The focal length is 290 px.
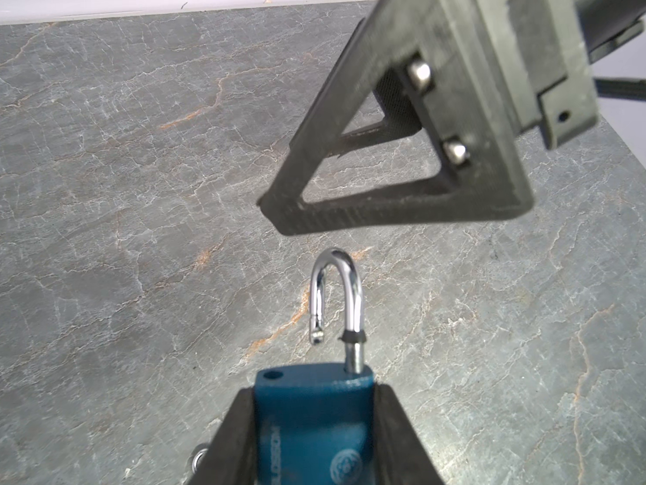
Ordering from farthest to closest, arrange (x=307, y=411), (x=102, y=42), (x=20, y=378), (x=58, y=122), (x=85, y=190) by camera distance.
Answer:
1. (x=102, y=42)
2. (x=58, y=122)
3. (x=85, y=190)
4. (x=20, y=378)
5. (x=307, y=411)

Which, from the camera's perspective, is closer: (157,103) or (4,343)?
(4,343)

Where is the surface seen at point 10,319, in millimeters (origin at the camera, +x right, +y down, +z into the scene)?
(-277, 64, 246)

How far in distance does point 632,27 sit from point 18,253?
0.435 m

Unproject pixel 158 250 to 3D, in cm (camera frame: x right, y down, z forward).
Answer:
(-16.9, 0.8, 29.4)

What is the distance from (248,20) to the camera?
1.448ft

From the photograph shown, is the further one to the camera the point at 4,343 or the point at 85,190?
the point at 85,190

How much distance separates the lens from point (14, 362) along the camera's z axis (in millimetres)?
237

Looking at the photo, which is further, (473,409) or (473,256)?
(473,256)

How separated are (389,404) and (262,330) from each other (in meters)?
0.222

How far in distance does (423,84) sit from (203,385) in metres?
0.277

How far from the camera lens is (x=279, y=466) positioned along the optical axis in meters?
0.085

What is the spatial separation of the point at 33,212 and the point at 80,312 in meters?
0.115

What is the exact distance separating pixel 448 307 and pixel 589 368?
170mm

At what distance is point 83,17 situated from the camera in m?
0.382

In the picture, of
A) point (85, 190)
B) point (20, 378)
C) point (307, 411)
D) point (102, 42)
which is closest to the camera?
point (307, 411)

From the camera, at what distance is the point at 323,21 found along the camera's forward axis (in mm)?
475

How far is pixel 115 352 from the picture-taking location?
25.5 cm

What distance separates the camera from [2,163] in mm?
292

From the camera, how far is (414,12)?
65 mm

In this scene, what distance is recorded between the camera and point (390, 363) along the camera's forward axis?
0.989 ft

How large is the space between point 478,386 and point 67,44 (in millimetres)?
620

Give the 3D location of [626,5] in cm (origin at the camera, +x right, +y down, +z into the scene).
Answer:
(9.4, -6.9, 9.5)
